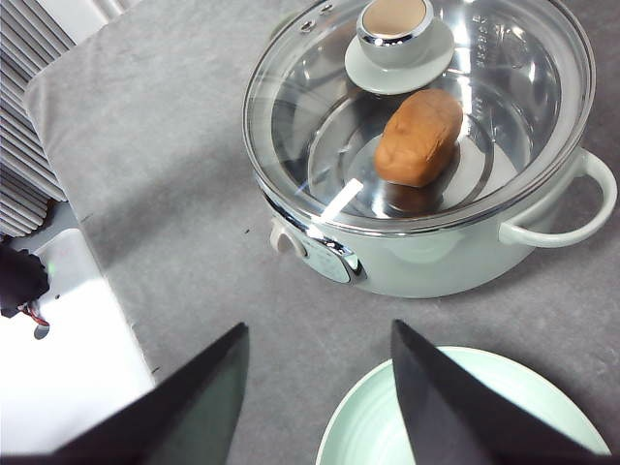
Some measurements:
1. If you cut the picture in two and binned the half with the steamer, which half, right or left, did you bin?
right
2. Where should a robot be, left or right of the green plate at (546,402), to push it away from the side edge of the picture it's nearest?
right
